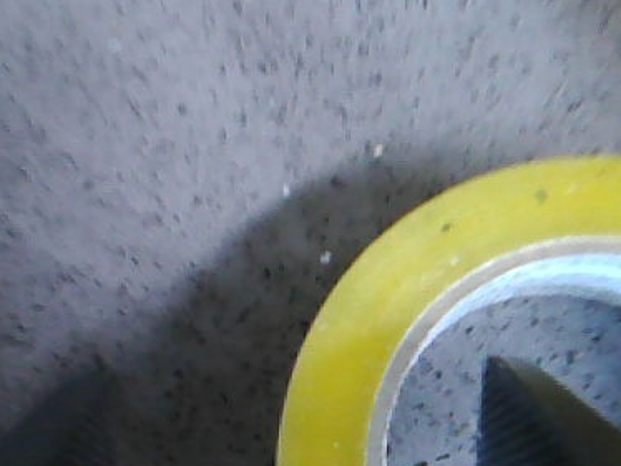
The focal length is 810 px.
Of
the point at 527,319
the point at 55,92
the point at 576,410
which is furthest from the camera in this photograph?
the point at 55,92

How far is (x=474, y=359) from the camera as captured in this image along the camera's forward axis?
7.47 inches

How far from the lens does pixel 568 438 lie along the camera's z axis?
0.093m

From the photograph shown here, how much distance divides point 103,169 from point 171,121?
0.070 ft

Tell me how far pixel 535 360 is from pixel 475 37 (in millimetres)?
84

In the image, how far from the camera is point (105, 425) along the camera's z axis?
0.367 feet

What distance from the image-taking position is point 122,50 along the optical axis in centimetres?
21.9

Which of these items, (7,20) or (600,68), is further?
(7,20)

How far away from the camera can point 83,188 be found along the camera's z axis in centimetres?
20.9

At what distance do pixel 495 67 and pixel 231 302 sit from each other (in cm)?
9.0

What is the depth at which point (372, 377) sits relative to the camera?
0.473 feet

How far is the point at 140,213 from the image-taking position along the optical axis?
0.678ft

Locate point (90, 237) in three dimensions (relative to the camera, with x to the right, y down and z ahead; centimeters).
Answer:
(-5.5, 0.1, 20.5)

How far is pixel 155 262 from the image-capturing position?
203 mm

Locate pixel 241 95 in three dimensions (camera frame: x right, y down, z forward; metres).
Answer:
(-0.018, -0.036, 0.213)

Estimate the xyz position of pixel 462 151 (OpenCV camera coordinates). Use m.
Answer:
(0.038, -0.020, 0.203)

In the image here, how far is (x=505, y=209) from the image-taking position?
14.7 cm

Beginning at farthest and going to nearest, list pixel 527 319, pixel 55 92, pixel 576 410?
pixel 55 92 → pixel 527 319 → pixel 576 410

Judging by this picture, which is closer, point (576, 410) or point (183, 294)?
point (576, 410)

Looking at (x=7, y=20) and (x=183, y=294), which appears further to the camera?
(x=7, y=20)

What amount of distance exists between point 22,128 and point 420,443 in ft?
0.422

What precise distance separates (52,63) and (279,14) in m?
0.063

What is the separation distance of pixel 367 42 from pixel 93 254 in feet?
0.293
